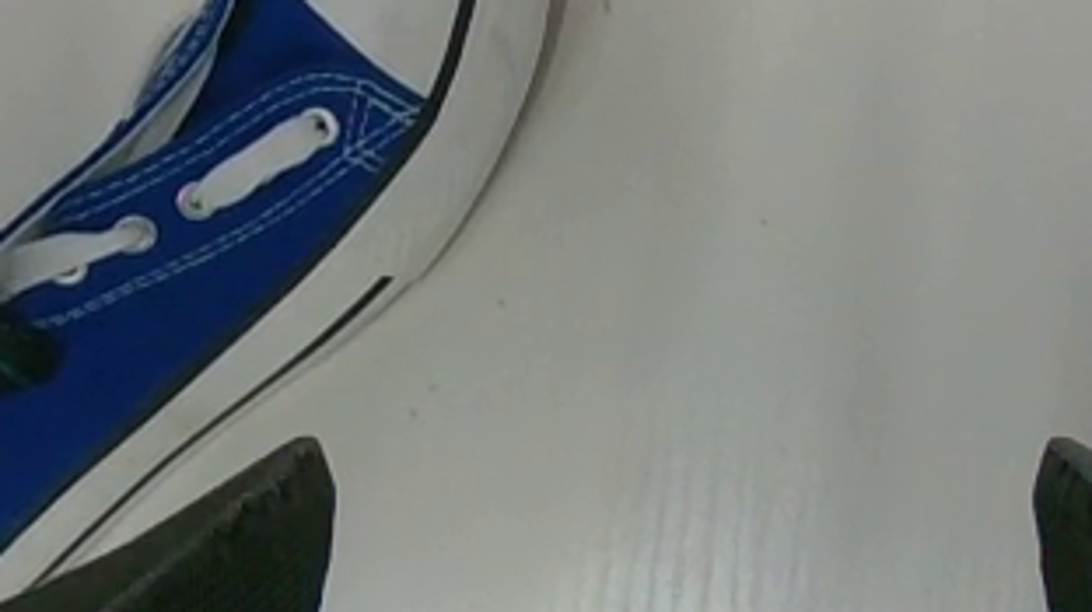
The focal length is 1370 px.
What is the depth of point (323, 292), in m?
0.328
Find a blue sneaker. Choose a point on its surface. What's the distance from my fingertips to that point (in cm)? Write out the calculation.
Where the fingertips would meet: at (675, 471), depth: about 14.9 cm
Blue sneaker: at (306, 152), depth: about 31.4 cm
Ahead = object depth - fingertip depth = 31.4 - 14.9 = 16.5 cm
Right of the fingertips: about -8.7 cm
Down from the fingertips: about -5.0 cm
Total distance = sqrt(ahead^2 + right^2 + down^2) = sqrt(16.5^2 + (-8.7)^2 + (-5.0)^2) = 19.3 cm
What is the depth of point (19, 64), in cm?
40.8
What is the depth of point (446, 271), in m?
0.339
